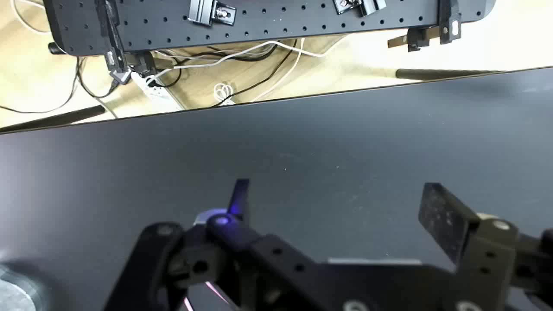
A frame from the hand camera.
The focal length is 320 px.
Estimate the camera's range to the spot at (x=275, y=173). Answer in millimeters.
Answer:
596 millimetres.
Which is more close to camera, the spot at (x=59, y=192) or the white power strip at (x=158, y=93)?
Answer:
The spot at (x=59, y=192).
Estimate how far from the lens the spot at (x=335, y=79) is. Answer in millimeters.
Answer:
1395 millimetres.
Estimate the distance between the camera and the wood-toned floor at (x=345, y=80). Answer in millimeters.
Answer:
1397 millimetres.
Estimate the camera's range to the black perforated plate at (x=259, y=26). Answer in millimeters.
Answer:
549 millimetres.
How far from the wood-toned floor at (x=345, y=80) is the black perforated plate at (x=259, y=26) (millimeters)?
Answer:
917 millimetres.
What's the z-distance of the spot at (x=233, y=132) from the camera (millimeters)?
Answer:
571 millimetres.
